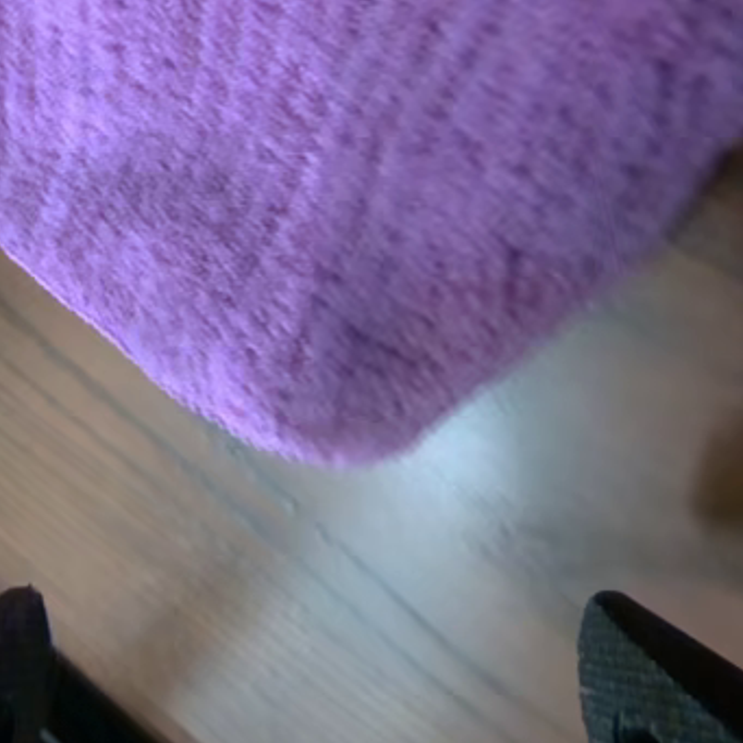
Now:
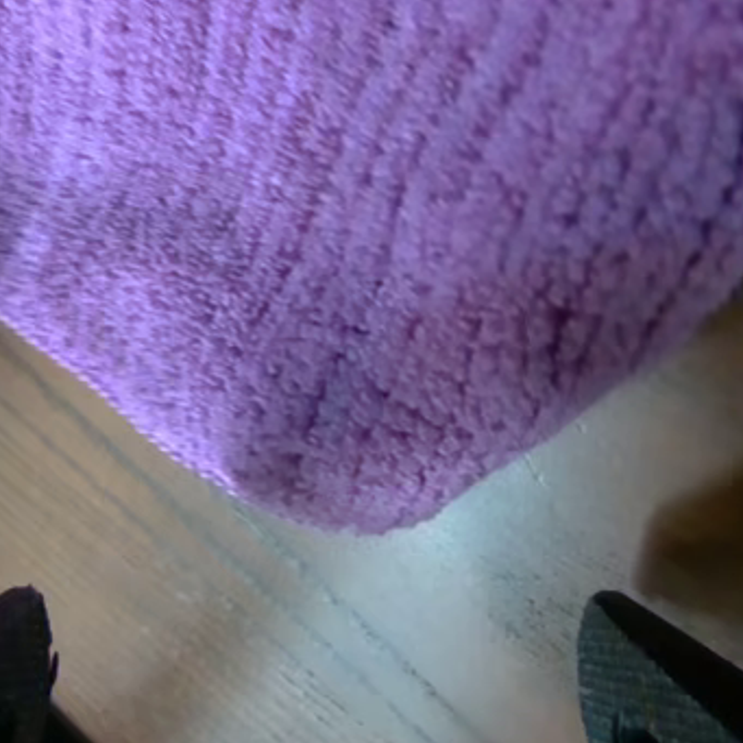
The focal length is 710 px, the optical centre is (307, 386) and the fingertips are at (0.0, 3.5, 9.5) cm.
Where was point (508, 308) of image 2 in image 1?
[473, 252]
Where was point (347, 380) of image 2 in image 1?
[329, 324]
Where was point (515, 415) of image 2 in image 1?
[481, 349]
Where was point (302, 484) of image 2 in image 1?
[294, 421]
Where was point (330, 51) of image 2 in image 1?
[315, 24]
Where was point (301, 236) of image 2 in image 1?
[290, 194]
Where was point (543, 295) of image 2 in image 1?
[502, 238]
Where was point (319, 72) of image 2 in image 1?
[305, 44]
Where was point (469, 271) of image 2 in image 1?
[439, 220]
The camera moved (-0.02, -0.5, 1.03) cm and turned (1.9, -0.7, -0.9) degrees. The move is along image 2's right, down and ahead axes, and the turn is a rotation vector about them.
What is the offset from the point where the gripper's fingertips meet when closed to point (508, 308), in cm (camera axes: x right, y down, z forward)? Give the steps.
Match in image 1: (473, 252)
Lens distortion: small
Without the rotation = (473, 252) rotated by (-1.9, 0.7, 0.9) degrees = (483, 279)
Parallax in y = 279 - 308 = -29 px
Pixels from centre = 279 - 386 = -107 px
Depth = (focal length · move down - pixels from centre · move ahead) / parallax = (710 · (-0.5) - (-107) · 1.03) / (-29) = (-355 - (-110.21)) / (-29) = -244.79 / (-29) = 8.4 cm
Right of the camera = (x - centre x) · depth / focal length = (508 - 307) · 8.4 / 710 = 2.4 cm
Down from the camera = (y - centre y) · depth / focal length = (308 - 386) · 8.4 / 710 = -0.9 cm
From the fingertips = (right, down, depth) - fingertips = (2.4, -0.9, 8.4) - (0.0, 3.5, 9.5) = (2.4, -4.4, -1.1) cm
Would closing now pinch that exact spot? no
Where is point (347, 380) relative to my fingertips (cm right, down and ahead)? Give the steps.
Match in image 1: (329, 324)
Lens distortion: small
Without the rotation = (329, 324) rotated by (-1.9, 0.7, 0.9) degrees = (338, 348)
Parallax in y = 348 - 380 = -32 px
Pixels from centre = 348 - 386 = -38 px
Depth = (focal length · move down - pixels from centre · move ahead) / parallax = (710 · (-0.5) - (-38) · 1.03) / (-32) = (-355 - (-39.14)) / (-32) = -315.86 / (-32) = 9.9 cm
Right of the camera = (x - centre x) · depth / focal length = (347 - 307) · 9.9 / 710 = 0.6 cm
Down from the camera = (y - centre y) · depth / focal length = (380 - 386) · 9.9 / 710 = -0.1 cm
From the fingertips = (right, down, depth) - fingertips = (0.6, -0.1, 9.9) - (0.0, 3.5, 9.5) = (0.6, -3.6, 0.4) cm
Would closing now pinch that exact spot? no
